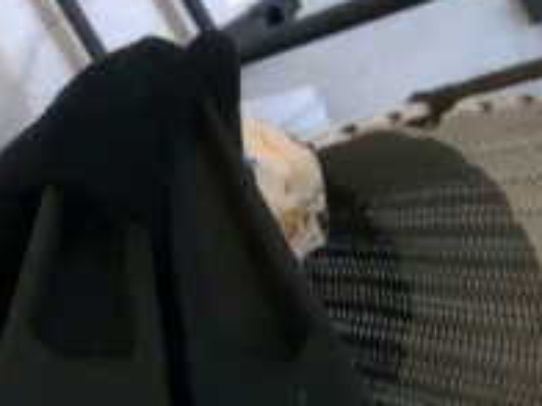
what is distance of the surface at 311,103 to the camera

Roughly 114.5 centimeters.

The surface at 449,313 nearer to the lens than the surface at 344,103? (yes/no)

yes

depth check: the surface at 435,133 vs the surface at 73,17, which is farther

The surface at 73,17, it's more distant.

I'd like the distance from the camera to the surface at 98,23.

Approximately 96.6 centimeters.

